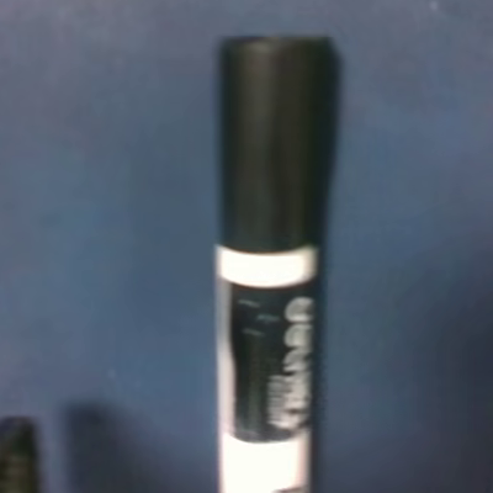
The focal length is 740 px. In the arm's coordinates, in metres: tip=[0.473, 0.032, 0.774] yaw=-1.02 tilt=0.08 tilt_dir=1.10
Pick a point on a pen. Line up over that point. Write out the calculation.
Pen: pixel (277, 78)
Spot straight below the gripper: (275, 439)
Error right in the image ≈ 0.001 m
Error up in the image ≈ 0.058 m
Image right, in the arm's axes = (cos(yaw), sin(yaw)) = (cos(-1.02), sin(-1.02)) = (0.523, -0.852)
Image up, in the arm's axes = (-sin(yaw), cos(yaw)) = (0.852, 0.523)
Move = error right · image right + error up · image up = 0.001 · (0.523, -0.852) + 0.058 · (0.852, 0.523) = (0.050, 0.029) m
Target = tip + move = (0.473, 0.032) + (0.050, 0.029) = (0.523, 0.061) m
Distance to move = √(0.050² + 0.029²) = 0.058 m
Lined up before moving (within 0.02 m)? 0.058 ≥ 0.02, so no
